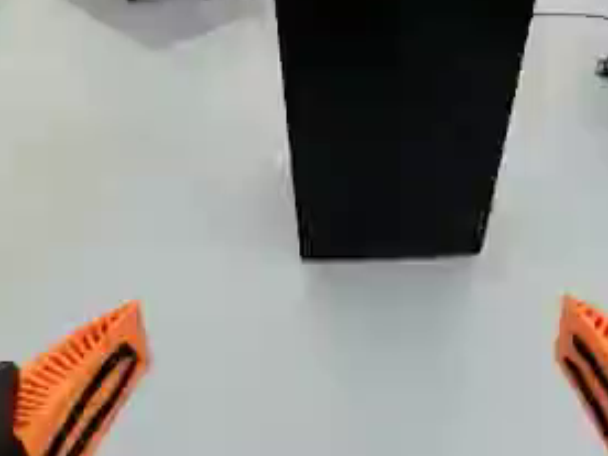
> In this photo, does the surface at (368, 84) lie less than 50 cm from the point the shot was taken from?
No
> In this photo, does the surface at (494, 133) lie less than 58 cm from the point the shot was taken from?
No
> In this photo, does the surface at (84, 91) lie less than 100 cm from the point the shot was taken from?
No
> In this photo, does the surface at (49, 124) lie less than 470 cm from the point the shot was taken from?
Yes
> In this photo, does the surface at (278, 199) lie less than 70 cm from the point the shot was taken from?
No
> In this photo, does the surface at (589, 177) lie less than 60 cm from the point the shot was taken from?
No
